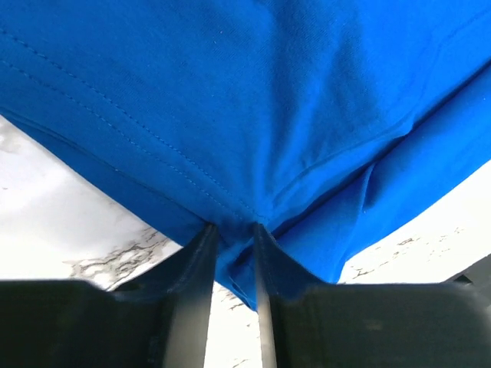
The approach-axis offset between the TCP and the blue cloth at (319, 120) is 0.026 metres.
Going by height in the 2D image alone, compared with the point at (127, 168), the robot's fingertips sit lower.
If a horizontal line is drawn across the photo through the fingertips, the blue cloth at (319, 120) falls above it.
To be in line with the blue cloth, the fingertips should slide 0.038 metres right.
